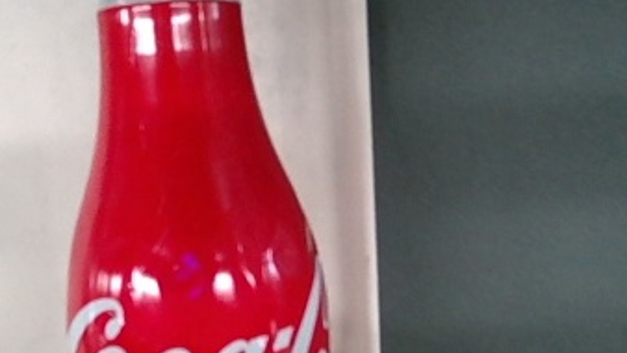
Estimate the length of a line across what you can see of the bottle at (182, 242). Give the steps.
True span ≈ 4.2 cm
Edges: (75, 244), (313, 241)
Span in the image = √((313 − 75)² + (244 − 241)²) = 238 px
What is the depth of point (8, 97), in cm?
20.9
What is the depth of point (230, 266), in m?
0.116
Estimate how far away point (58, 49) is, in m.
0.206
